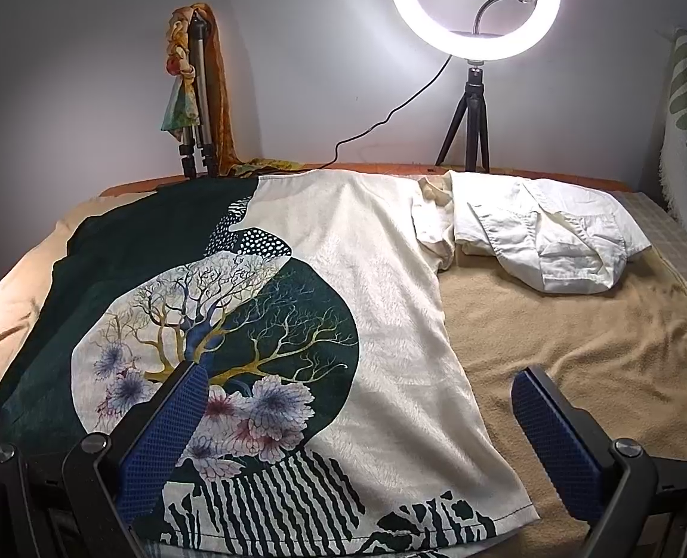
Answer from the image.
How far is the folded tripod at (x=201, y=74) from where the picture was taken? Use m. About 0.517 metres from the camera.
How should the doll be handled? Gently, without squeezing it
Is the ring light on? Yes, it's on
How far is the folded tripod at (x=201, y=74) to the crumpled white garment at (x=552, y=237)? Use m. About 0.587 metres.
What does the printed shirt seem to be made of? Woven fabric
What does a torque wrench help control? How tightly a fastener is turned
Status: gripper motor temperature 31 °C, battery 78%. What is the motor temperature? The gripper motor temperature is 31 °C.
